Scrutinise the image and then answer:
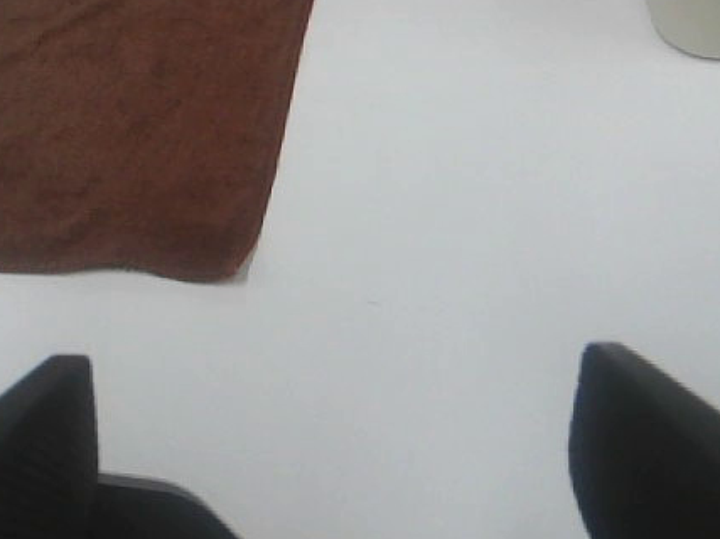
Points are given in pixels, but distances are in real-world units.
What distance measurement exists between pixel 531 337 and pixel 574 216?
0.230ft

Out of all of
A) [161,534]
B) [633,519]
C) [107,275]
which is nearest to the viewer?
[633,519]

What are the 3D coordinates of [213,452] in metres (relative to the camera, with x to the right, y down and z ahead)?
(-0.063, 0.078, 0.368)

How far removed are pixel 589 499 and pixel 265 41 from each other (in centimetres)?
41.5

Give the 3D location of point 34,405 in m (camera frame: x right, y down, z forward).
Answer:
(-0.038, 0.016, 0.099)

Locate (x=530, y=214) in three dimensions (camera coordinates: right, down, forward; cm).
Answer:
(8.4, -2.7, 42.0)

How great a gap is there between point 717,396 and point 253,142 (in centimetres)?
25.3

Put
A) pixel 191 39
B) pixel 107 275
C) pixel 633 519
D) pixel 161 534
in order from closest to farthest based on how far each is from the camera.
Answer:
pixel 633 519
pixel 161 534
pixel 107 275
pixel 191 39

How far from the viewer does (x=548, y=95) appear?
0.458 meters

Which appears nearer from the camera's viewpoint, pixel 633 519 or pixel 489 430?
pixel 633 519

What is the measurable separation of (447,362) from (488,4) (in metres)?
0.233

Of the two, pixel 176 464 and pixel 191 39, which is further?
pixel 191 39

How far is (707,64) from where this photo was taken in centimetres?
46.4

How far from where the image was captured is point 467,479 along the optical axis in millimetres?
357

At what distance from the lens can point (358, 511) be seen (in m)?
0.353

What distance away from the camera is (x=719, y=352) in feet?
1.243

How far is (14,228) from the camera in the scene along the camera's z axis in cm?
42.9

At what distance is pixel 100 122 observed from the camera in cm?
46.2

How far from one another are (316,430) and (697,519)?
28.8 cm

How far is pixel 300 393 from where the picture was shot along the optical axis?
37.9 cm

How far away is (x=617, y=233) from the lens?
1.353ft

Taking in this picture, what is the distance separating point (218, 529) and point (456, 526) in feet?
0.313

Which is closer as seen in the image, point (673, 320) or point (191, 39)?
point (673, 320)
